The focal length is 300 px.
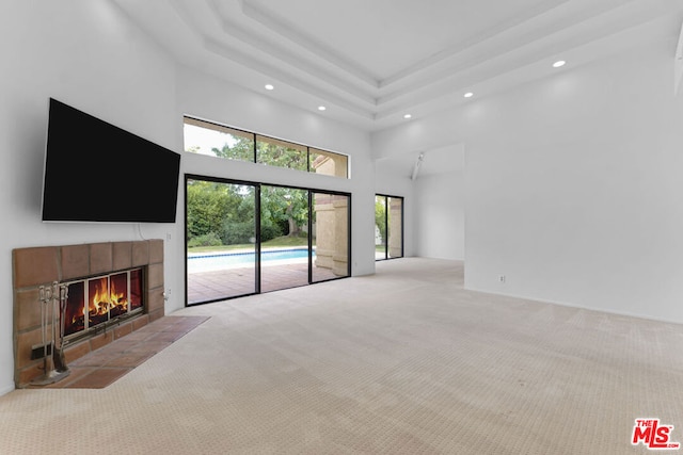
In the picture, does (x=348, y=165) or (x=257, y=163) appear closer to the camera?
(x=257, y=163)

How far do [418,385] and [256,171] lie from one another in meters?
4.41

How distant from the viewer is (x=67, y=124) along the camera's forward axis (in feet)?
8.41

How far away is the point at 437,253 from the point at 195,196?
891 centimetres

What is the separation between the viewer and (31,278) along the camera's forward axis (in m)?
2.46

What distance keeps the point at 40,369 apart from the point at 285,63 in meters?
4.75

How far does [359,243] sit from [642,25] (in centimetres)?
581

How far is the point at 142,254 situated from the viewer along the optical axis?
3812 mm

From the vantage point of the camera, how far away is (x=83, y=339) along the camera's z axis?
3070mm

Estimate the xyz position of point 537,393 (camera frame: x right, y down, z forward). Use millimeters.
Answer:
(1532, 1303, 2320)

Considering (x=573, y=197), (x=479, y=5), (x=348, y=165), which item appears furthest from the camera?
(x=348, y=165)

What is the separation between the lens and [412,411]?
209 cm

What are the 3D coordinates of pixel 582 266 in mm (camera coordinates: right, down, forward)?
(3817, 626, 4703)

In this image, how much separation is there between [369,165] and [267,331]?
17.4ft

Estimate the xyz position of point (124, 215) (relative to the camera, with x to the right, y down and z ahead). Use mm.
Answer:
(-2468, -133, 3369)

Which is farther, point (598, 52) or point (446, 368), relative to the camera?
point (598, 52)

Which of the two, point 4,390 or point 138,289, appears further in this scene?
point 138,289

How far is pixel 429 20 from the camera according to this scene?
420 cm

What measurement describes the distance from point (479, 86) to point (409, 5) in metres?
2.15

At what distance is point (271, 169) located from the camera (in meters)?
5.71

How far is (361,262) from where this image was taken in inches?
296

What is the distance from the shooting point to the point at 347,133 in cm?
720

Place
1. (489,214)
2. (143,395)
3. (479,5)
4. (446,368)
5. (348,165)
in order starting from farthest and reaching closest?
1. (348,165)
2. (489,214)
3. (479,5)
4. (446,368)
5. (143,395)
